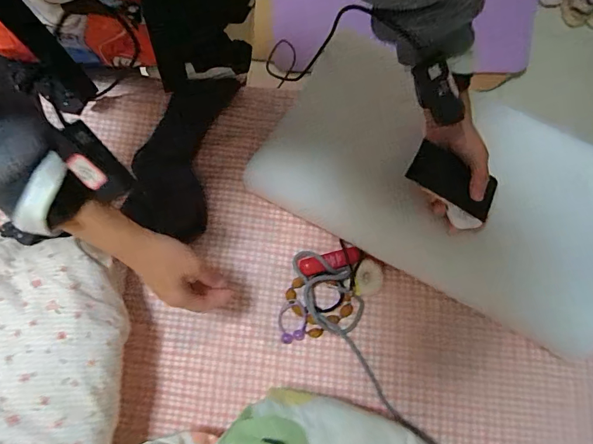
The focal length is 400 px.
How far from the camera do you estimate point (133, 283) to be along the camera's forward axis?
565 millimetres

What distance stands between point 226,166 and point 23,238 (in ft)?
0.912

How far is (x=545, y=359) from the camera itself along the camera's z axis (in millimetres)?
533

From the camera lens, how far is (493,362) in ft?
1.758

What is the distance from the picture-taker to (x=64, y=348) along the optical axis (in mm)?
415

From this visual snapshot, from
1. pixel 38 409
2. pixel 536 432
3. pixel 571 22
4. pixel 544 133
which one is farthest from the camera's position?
pixel 571 22

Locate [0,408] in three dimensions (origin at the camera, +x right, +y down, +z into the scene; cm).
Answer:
(-28.8, 18.2, 38.4)

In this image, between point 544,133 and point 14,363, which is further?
point 544,133

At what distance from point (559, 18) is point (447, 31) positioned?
125.6 centimetres

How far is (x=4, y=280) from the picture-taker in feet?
1.481

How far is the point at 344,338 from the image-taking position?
0.554m

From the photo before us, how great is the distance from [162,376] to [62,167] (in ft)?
1.058

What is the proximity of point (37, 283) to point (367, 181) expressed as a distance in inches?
18.14

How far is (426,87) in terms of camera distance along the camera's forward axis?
41.3 centimetres

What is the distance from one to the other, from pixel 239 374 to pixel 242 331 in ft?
0.193

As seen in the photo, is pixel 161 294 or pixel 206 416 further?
pixel 206 416

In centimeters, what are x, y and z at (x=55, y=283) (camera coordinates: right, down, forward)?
(-26.9, 7.0, 44.7)

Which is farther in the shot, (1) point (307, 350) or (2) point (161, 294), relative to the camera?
(1) point (307, 350)

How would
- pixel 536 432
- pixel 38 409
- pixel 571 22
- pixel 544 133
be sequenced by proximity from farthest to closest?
pixel 571 22
pixel 544 133
pixel 536 432
pixel 38 409

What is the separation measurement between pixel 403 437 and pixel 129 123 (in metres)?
0.587

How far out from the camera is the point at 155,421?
1.693 feet

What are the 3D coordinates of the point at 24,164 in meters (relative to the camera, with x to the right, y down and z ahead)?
(-0.209, -0.044, 0.314)

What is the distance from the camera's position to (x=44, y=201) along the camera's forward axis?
0.321 m
